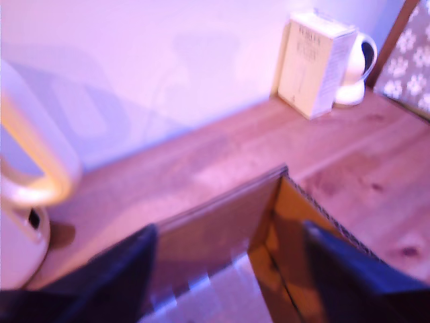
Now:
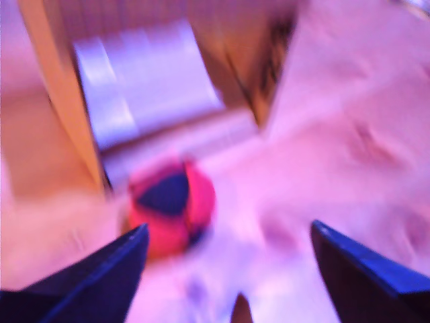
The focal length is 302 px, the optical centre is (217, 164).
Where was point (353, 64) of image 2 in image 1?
[404, 240]
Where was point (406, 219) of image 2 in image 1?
out of view
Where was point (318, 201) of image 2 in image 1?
out of view
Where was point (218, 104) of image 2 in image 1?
out of view
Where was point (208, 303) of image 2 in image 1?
out of view
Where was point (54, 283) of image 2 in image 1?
on the gripper
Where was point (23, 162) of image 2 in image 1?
out of view
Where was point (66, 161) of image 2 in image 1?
out of view
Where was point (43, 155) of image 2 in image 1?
out of view
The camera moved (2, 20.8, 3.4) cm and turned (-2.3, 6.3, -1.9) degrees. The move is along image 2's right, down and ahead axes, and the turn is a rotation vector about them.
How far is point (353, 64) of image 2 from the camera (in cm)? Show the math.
Same point in image 1: (404, 240)
Lens distortion: small
Without the rotation = (404, 240) rotated by (2.3, -6.3, 1.9) degrees = (357, 228)
Disparity in y = 228 - 64 = 164 px
Pixels from centre = 228 - 164 = 64 px
Depth = (focal length * move down - pixels from centre * move ahead) / disparity = (302 * 20.8 - 64 * 3.4) / 164 = (6281.6 - 217.6) / 164 = 6064 / 164 = 37.0 cm
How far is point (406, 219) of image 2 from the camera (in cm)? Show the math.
Same point in image 1: out of view, so can't triangulate
Estimated depth: about 23.1 cm
